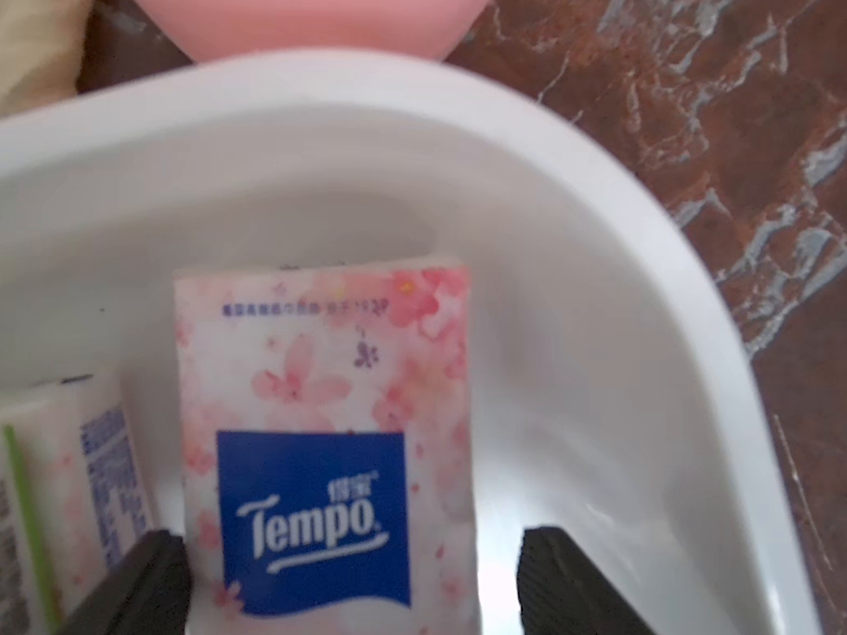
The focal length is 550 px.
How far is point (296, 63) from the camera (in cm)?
5.9
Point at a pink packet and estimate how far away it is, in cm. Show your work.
Position in the image: (324, 360)
Opposite edges: (184, 502), (472, 492)
Span in the image = √((472 − 184)² + (502 − 492)²) = 288 px
True span ≈ 4.8 cm
Distance from the camera = focal length × true span / span in the image = 550 × 4.8 / 288 = 9.2 cm
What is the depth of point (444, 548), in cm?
9.0
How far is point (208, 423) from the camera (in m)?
0.092
